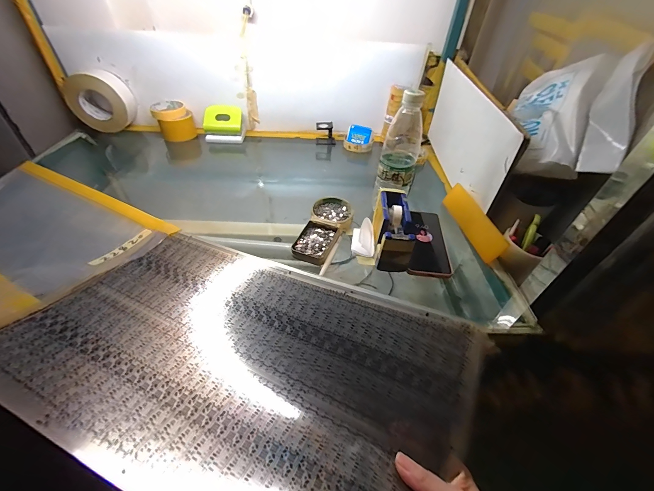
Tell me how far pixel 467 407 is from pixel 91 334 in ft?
1.449

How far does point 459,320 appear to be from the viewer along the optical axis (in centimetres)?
34.0

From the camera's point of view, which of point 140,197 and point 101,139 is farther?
point 140,197

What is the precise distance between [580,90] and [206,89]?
2.922 ft

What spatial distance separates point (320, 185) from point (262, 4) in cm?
53.0

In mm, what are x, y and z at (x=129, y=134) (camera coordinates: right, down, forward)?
(-610, -343, 908)

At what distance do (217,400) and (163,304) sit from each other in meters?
0.171

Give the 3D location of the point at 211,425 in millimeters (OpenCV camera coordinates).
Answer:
(-115, 178, 290)

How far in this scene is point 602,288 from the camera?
0.405m

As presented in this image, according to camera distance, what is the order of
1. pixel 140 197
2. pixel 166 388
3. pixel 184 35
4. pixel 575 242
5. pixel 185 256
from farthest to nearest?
1. pixel 140 197
2. pixel 184 35
3. pixel 185 256
4. pixel 575 242
5. pixel 166 388

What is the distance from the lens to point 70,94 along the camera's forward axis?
760mm

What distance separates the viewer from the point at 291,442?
0.289 m

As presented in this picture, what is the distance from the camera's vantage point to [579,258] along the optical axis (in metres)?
0.378

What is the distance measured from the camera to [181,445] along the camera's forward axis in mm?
270

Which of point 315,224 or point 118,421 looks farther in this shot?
point 315,224

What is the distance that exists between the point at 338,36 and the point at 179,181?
2.373 ft

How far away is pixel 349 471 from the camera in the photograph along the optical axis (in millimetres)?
271

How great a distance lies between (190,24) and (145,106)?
0.257 m

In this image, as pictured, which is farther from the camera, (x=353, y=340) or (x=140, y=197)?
(x=140, y=197)

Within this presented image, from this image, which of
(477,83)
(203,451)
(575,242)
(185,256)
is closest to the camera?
(203,451)

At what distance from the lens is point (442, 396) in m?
0.306

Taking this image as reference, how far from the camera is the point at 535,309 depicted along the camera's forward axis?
1.481 ft

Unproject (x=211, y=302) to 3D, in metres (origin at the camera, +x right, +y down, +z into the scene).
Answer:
(-0.167, 0.082, 0.423)
